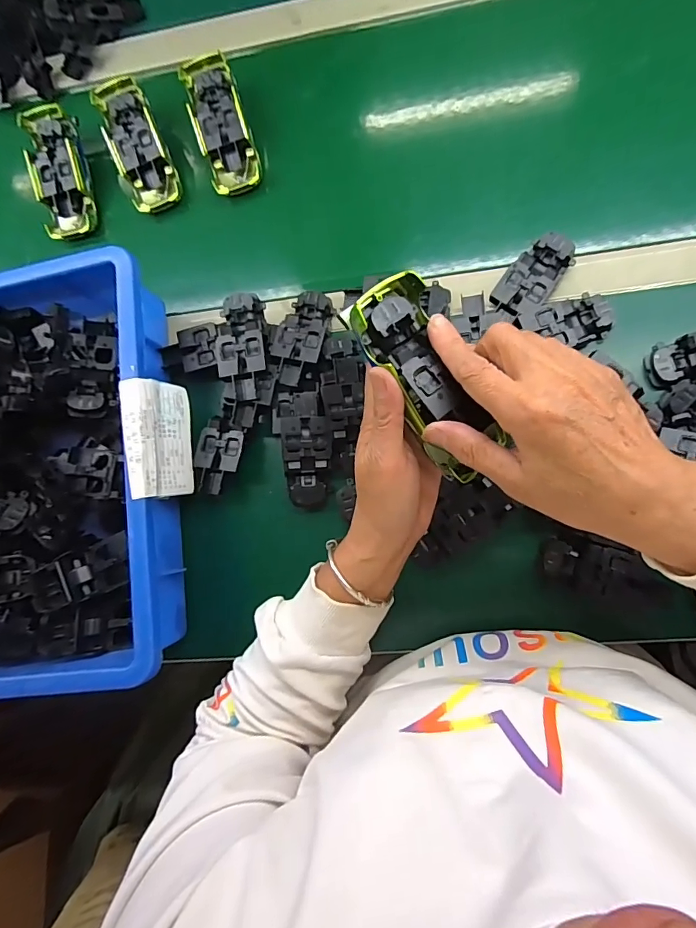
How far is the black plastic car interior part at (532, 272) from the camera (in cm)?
39.5
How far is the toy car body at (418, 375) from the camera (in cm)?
26.8
